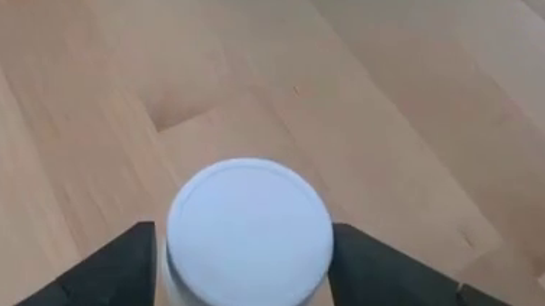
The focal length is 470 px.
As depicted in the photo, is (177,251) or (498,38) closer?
(177,251)

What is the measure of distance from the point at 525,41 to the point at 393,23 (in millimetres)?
60

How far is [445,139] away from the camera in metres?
0.206

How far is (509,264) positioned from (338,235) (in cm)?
10.8

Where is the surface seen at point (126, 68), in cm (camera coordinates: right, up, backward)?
(-6.5, 3.8, -20.4)

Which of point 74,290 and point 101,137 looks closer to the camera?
point 74,290

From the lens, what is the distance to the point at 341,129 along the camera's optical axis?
0.201 meters

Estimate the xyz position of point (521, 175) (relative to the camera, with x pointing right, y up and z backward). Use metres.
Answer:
(0.096, -0.009, -0.201)

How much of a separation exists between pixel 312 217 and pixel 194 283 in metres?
0.029

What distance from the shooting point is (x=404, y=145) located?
201 mm

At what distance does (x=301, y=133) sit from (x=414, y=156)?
45 millimetres

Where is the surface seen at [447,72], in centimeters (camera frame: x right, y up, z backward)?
(7.6, 3.5, -22.4)

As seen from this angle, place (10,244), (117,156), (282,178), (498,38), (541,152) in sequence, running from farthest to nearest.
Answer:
(498,38), (541,152), (117,156), (10,244), (282,178)

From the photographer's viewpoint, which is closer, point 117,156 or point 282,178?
point 282,178

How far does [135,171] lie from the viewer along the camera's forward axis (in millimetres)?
179

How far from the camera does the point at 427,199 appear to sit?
190 millimetres

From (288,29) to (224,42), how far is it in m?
0.031

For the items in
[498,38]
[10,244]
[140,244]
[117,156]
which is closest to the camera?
[140,244]

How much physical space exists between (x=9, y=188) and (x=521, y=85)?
0.219 meters

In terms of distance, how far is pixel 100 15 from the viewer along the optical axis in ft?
0.713

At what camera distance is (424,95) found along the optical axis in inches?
8.48

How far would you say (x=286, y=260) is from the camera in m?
0.099

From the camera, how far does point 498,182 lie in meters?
0.198
